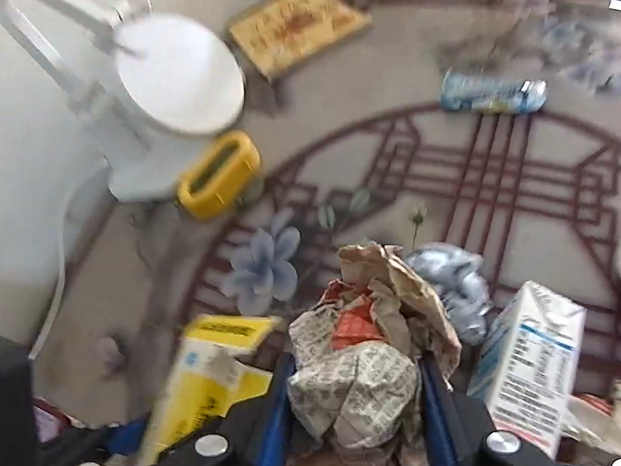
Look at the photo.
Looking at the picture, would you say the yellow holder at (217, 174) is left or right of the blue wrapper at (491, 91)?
left
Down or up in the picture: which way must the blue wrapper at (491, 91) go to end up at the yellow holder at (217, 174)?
down
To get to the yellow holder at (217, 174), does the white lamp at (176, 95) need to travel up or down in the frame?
down
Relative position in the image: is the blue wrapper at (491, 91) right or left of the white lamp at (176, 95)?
right
